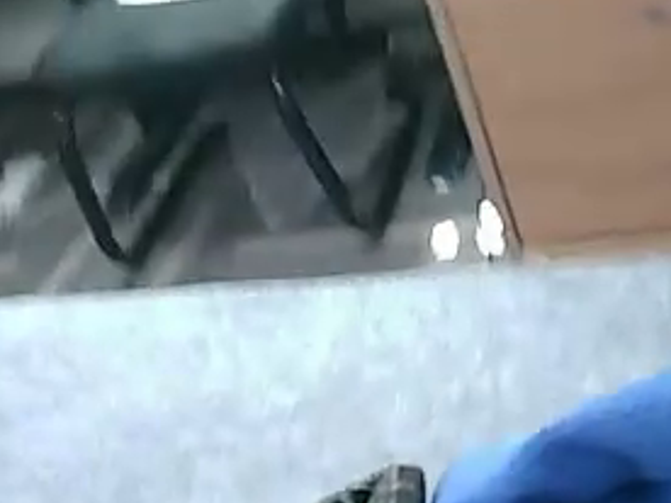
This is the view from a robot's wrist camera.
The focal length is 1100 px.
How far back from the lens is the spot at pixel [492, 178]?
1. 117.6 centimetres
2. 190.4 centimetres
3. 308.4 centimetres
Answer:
1
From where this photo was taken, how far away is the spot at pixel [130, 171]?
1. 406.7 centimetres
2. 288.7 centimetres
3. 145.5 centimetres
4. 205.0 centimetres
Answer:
4
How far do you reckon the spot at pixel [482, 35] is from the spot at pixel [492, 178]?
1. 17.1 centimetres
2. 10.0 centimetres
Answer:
1
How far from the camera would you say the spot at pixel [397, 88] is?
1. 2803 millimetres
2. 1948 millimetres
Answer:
2
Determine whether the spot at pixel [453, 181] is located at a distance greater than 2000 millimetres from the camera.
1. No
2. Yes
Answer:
1
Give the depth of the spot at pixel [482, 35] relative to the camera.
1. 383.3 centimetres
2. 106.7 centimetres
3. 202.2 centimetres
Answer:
2
